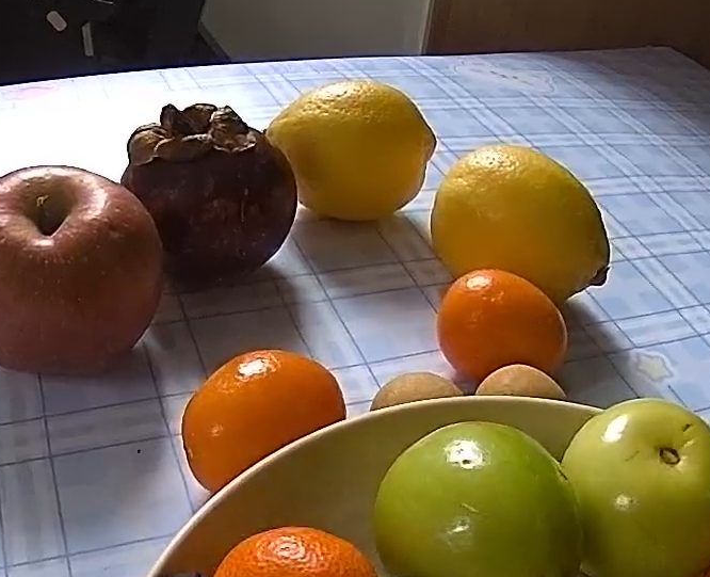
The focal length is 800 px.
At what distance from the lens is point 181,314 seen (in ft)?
0.89

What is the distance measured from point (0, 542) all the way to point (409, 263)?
18.6cm

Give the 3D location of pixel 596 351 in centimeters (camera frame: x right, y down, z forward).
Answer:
(8.9, 2.1, 28.3)

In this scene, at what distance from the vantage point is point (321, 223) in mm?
328

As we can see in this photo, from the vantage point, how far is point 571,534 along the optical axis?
16.4 cm

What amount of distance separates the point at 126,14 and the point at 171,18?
60 millimetres

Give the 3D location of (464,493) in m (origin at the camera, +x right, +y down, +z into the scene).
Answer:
(0.023, 0.042, 0.162)

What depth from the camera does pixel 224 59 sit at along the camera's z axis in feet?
3.55

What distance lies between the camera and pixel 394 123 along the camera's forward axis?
0.993 ft

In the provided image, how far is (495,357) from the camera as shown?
23.7cm

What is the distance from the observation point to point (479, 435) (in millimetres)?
172

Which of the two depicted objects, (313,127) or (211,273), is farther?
(313,127)

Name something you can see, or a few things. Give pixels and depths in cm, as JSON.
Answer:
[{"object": "mangosteen", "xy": [210, 189], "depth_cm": 25.4}, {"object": "red apple", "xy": [50, 269], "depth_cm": 20.2}]

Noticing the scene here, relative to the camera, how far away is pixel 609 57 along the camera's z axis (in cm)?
59.5

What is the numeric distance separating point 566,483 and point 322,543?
0.197 ft

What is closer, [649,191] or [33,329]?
[33,329]

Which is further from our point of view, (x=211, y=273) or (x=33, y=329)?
(x=211, y=273)

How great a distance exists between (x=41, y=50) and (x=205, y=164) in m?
0.90
